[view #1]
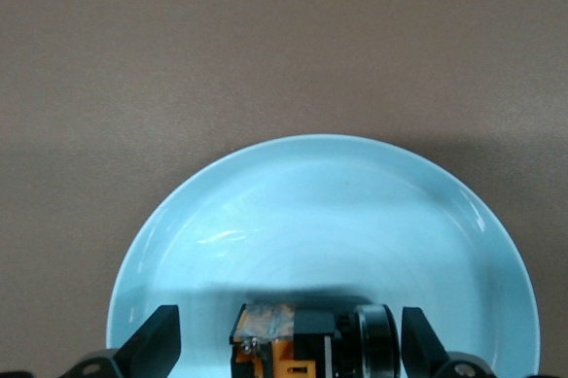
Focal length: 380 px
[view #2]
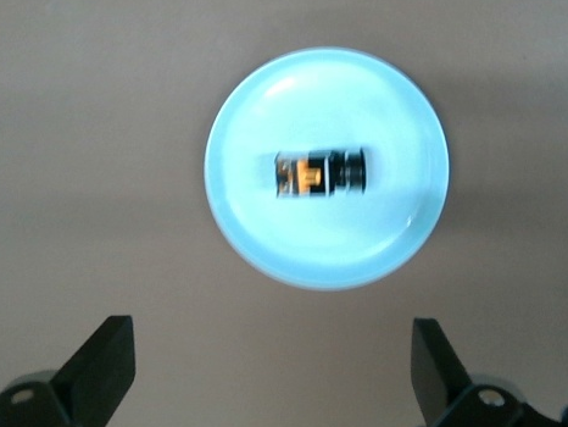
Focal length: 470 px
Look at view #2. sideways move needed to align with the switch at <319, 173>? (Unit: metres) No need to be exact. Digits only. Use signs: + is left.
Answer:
-0.02
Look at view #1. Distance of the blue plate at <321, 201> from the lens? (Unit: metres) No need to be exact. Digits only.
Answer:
0.17
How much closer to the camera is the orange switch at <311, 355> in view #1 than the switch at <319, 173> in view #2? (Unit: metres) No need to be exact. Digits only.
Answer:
0.20
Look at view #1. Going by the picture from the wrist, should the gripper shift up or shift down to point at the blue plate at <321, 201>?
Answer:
up
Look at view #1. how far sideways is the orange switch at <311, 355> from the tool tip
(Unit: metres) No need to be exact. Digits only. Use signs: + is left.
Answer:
-0.01
